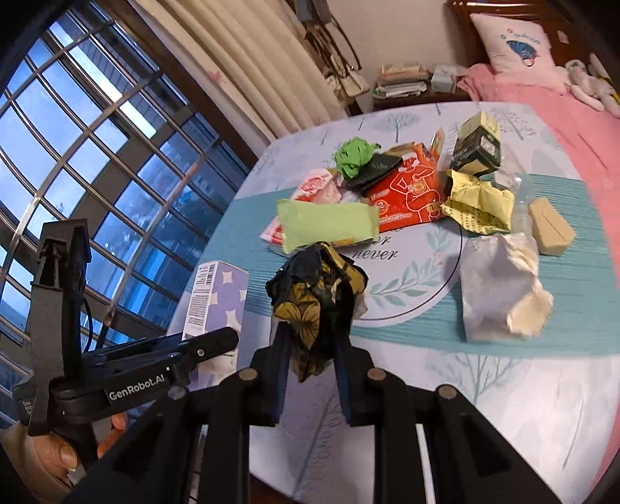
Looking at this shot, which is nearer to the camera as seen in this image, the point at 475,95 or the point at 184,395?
the point at 184,395

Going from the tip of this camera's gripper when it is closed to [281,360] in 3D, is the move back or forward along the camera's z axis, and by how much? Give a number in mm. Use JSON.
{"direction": "back", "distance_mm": 40}

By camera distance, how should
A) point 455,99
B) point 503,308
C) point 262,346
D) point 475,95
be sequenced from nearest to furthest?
1. point 503,308
2. point 262,346
3. point 475,95
4. point 455,99

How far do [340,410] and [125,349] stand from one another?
0.191 meters

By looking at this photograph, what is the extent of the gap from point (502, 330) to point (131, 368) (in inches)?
8.64

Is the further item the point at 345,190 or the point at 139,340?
the point at 345,190

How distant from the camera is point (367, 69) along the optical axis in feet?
2.998

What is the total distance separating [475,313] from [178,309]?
455 millimetres

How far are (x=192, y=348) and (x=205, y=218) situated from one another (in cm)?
72.4

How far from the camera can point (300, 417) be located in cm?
19.8

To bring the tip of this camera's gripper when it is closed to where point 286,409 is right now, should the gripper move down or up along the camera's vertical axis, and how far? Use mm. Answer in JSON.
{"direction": "down", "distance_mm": 109}

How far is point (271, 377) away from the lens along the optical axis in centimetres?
7.9

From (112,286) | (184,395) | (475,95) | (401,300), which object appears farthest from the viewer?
(475,95)

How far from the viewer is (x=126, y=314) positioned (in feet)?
1.771

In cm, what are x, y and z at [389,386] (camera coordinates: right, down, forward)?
(2.6, 4.0, 6.8)

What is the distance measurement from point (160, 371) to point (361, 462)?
175 millimetres

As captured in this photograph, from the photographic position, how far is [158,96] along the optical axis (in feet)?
1.718

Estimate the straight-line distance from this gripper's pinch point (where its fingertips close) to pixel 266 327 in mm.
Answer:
161

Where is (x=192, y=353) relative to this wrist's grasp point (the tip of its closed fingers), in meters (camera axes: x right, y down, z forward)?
(-0.077, 0.019, 0.002)

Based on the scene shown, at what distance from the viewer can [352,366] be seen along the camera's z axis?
0.273ft

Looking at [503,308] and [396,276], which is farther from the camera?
[396,276]

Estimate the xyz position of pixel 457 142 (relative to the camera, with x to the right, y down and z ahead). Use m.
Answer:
(0.169, -0.143, 0.208)

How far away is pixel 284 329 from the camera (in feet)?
0.357

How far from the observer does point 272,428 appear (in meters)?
0.202

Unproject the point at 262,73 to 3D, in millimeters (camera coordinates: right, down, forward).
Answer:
(-152, -600, 550)

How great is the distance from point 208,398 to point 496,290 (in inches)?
6.96

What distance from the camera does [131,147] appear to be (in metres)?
0.502
